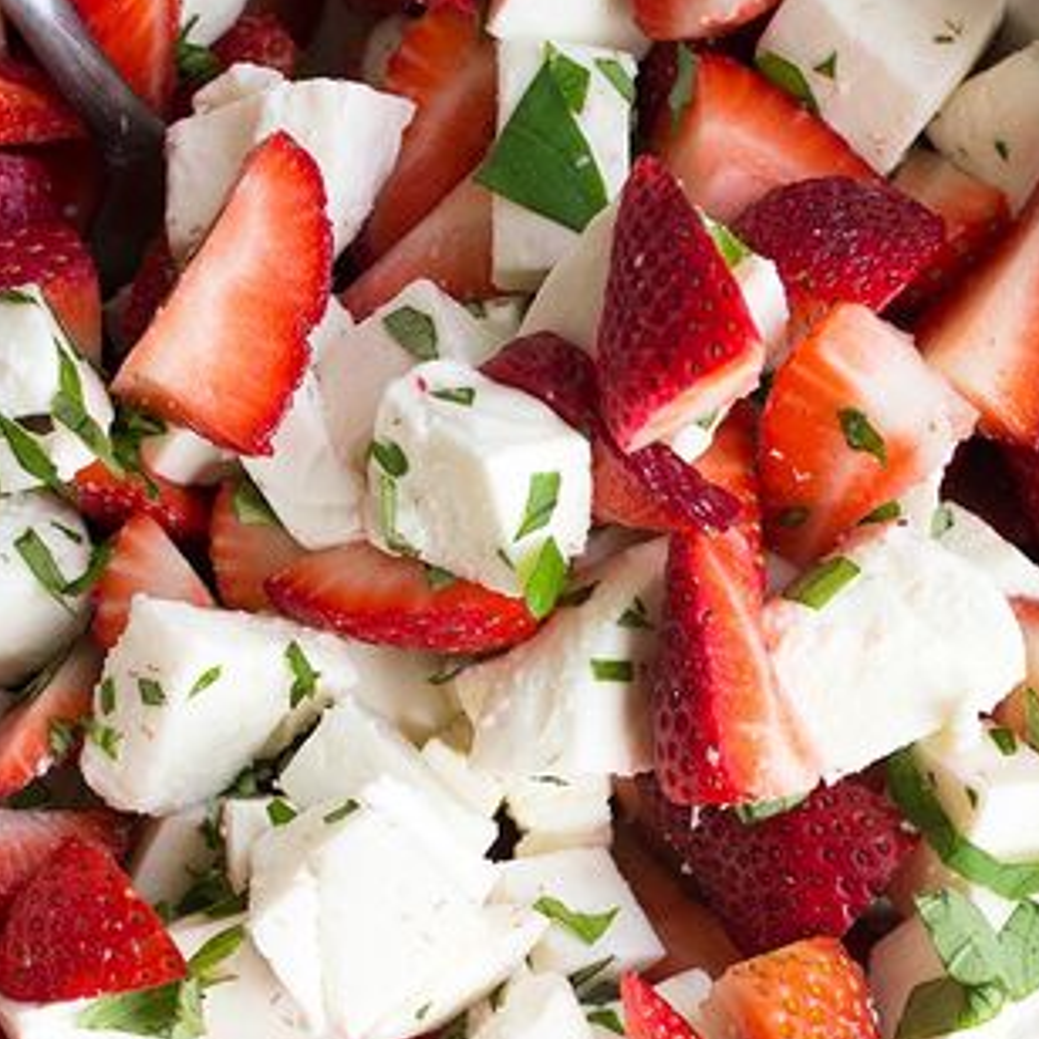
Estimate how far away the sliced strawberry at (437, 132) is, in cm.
61.2
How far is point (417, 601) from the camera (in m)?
0.591
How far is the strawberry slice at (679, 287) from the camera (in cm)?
57.3
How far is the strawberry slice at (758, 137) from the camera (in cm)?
60.1
